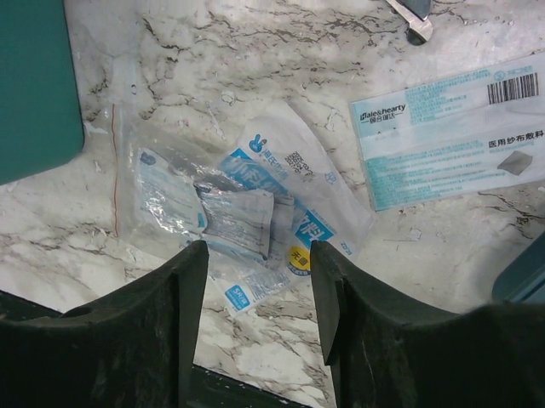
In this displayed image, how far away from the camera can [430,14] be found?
14.9cm

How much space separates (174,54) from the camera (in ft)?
0.61

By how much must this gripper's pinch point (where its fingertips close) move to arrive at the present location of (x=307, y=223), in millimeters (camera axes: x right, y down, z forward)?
(25, -9, 36)

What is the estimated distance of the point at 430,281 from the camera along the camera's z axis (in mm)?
195

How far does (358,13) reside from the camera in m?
0.16

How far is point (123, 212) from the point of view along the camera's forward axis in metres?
0.23

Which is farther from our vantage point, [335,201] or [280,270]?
[280,270]

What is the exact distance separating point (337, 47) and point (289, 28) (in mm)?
26

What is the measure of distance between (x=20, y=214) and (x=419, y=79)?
298 millimetres

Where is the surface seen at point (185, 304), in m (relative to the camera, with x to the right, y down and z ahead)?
(-0.028, 0.032, 0.107)

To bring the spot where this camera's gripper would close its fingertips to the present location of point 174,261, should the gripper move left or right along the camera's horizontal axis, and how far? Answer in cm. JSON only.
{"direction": "left", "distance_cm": 2.7}

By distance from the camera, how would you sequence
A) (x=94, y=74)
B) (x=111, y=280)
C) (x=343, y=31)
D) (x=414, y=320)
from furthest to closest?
(x=111, y=280) > (x=94, y=74) > (x=343, y=31) > (x=414, y=320)

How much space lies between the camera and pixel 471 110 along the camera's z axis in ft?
0.51

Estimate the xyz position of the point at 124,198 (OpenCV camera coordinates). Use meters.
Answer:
(-0.103, -0.005, 0.230)

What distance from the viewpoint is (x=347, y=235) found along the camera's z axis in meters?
0.18

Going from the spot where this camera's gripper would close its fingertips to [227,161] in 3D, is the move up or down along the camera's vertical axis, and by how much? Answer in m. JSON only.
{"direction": "up", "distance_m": 0.042}

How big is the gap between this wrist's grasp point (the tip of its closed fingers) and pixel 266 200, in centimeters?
3.3

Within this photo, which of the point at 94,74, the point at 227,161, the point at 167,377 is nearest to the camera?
the point at 167,377

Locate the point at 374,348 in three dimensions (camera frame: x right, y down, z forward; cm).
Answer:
(1.9, 2.7, 6.2)

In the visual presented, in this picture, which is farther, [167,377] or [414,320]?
[167,377]

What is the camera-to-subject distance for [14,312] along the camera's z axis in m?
0.31

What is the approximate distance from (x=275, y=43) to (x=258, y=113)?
3.6 centimetres

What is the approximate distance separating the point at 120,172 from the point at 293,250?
0.416 feet

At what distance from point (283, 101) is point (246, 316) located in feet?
0.49

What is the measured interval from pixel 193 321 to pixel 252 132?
99 millimetres

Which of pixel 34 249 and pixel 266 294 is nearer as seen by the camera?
pixel 266 294

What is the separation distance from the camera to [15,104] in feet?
0.55
